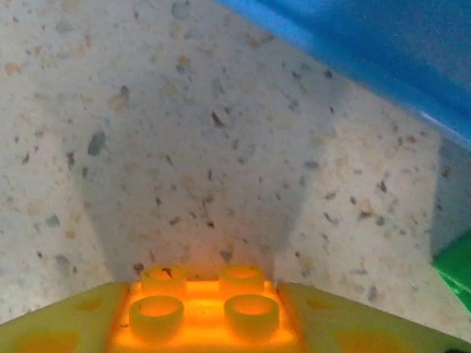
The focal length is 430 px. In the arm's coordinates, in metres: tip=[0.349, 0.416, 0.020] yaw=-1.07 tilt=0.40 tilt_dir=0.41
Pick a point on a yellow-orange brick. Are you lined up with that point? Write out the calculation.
Yellow-orange brick: pixel (202, 317)
Where the gripper would land: (204, 306)
Error right in the image ≈ 0.000 m
Error up in the image ≈ 0.006 m (as if seen from straight overhead; perspective puts the point's pixel below the landing spot)
Image right, in the arm's axes = (cos(yaw), sin(yaw)) = (cos(-1.07), sin(-1.07)) = (0.480, -0.877)
Image up, in the arm's axes = (-sin(yaw), cos(yaw)) = (0.877, 0.480)
Move = error right · image right + error up · image up = 0.000 · (0.480, -0.877) + 0.006 · (0.877, 0.480) = (0.005, 0.003) m
Target = tip + move = (0.349, 0.416) + (0.005, 0.003) = (0.354, 0.419) m
Distance to move = √(0.005² + 0.003²) = 0.006 m
Lined up (within 0.02 m)? 0.006 < 0.02, so yes
